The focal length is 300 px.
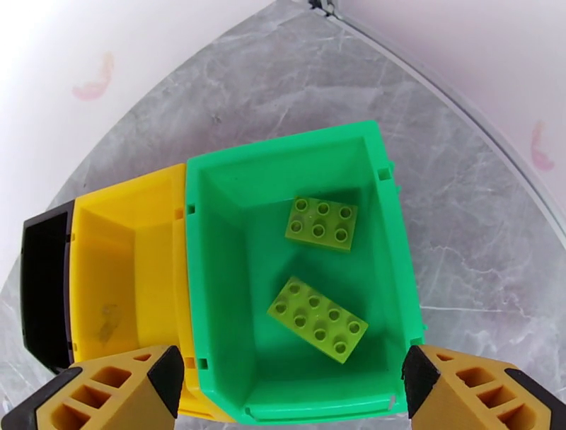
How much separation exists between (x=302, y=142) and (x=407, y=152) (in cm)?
11.2

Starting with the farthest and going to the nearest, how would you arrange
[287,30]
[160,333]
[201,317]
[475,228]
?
[287,30], [160,333], [475,228], [201,317]

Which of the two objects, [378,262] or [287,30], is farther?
[287,30]

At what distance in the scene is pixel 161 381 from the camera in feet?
0.236

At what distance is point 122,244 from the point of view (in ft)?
0.805

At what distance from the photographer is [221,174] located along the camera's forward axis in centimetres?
18.6

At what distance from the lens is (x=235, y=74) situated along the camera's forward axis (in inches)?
11.68

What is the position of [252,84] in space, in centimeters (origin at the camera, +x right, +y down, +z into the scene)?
(-4.0, -13.7, 28.7)

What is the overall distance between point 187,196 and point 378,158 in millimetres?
113

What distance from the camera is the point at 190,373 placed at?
0.473 ft

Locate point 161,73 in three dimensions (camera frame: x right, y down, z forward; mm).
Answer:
(-163, -181, 317)

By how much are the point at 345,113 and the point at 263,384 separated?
0.772ft

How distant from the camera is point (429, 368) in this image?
0.242 ft

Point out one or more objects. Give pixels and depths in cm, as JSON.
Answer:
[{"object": "green bin", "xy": [284, 142], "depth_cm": 17.0}, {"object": "yellow bin", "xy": [128, 247], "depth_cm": 25.3}]

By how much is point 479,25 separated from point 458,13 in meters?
0.025

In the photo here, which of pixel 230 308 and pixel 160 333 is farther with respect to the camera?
pixel 160 333

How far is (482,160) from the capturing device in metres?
0.215

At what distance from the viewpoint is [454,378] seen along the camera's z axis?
64 mm
